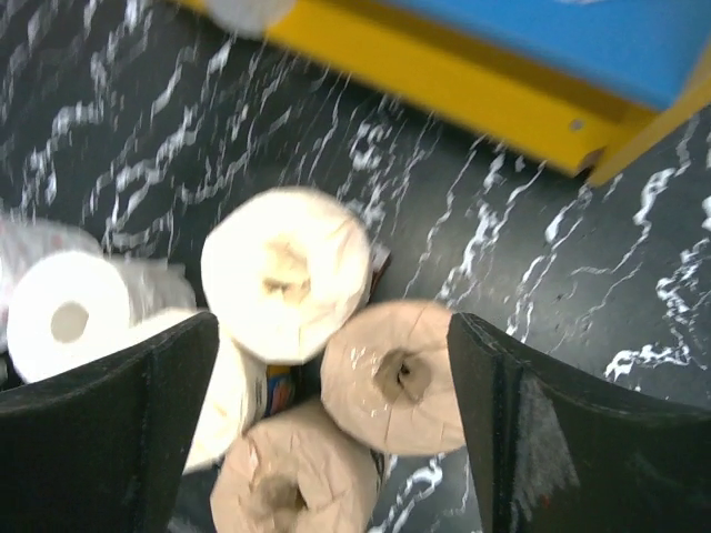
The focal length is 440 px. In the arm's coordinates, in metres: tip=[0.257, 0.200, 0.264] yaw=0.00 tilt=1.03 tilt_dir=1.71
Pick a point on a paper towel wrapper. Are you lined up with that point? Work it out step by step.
Paper towel wrapper: at (287, 272)
Spot straight below the gripper: (383, 325)
Offset right in the picture ≈ -0.069 m
Offset up in the picture ≈ 0.037 m
Picture right, in the arm's axes = (cos(yaw), sin(yaw)) = (cos(0.00), sin(0.00)) = (1.000, 0.000)
Picture up, in the arm's axes = (-sin(yaw), cos(yaw)) = (0.000, 1.000)
Move = offset right × picture right + offset up × picture up = -0.069 × (1.000, 0.000) + 0.037 × (0.000, 1.000) = (-0.069, 0.037) m
Target = tip + move = (0.257, 0.200) + (-0.069, 0.037) = (0.188, 0.237) m
Distance to move = √((-0.069)² + 0.037²) = 0.078 m
Lined up (within 0.02 m)? 0.078 ≥ 0.02, so no
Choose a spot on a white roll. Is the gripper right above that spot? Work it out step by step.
White roll: at (78, 300)
Spot straight below the gripper: (383, 325)
Offset right in the picture ≈ -0.242 m
Offset up in the picture ≈ 0.019 m
Picture right, in the arm's axes = (cos(yaw), sin(yaw)) = (cos(0.00), sin(0.00)) = (1.000, 0.000)
Picture up, in the arm's axes = (-sin(yaw), cos(yaw)) = (0.000, 1.000)
Move = offset right × picture right + offset up × picture up = -0.242 × (1.000, 0.000) + 0.019 × (0.000, 1.000) = (-0.242, 0.019) m
Target = tip + move = (0.257, 0.200) + (-0.242, 0.019) = (0.015, 0.219) m
Distance to move = √((-0.242)² + 0.019²) = 0.243 m
Lined up (within 0.02 m)? 0.243 ≥ 0.02, so no
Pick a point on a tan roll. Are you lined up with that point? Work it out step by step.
Tan roll: at (294, 476)
Spot straight below the gripper: (383, 325)
Offset right in the picture ≈ -0.058 m
Offset up in the picture ≈ -0.096 m
Picture right, in the arm's axes = (cos(yaw), sin(yaw)) = (cos(0.00), sin(0.00)) = (1.000, 0.000)
Picture up, in the arm's axes = (-sin(yaw), cos(yaw)) = (0.000, 1.000)
Move = offset right × picture right + offset up × picture up = -0.058 × (1.000, 0.000) + (-0.096) × (0.000, 1.000) = (-0.058, -0.096) m
Target = tip + move = (0.257, 0.200) + (-0.058, -0.096) = (0.199, 0.104) m
Distance to move = √((-0.058)² + (-0.096)²) = 0.112 m
Lined up (within 0.02 m)? 0.112 ≥ 0.02, so no
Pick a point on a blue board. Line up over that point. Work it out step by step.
Blue board: at (636, 49)
Spot straight below the gripper: (383, 325)
Offset right in the picture ≈ 0.147 m
Offset up in the picture ≈ 0.152 m
Picture right, in the arm's axes = (cos(yaw), sin(yaw)) = (cos(0.00), sin(0.00)) = (1.000, 0.000)
Picture up, in the arm's axes = (-sin(yaw), cos(yaw)) = (0.000, 1.000)
Move = offset right × picture right + offset up × picture up = 0.147 × (1.000, 0.000) + 0.152 × (0.000, 1.000) = (0.147, 0.152) m
Target = tip + move = (0.257, 0.200) + (0.147, 0.152) = (0.404, 0.352) m
Distance to move = √(0.147² + 0.152²) = 0.211 m
Lined up to begin with (within 0.02 m)? 0.211 ≥ 0.02, so no
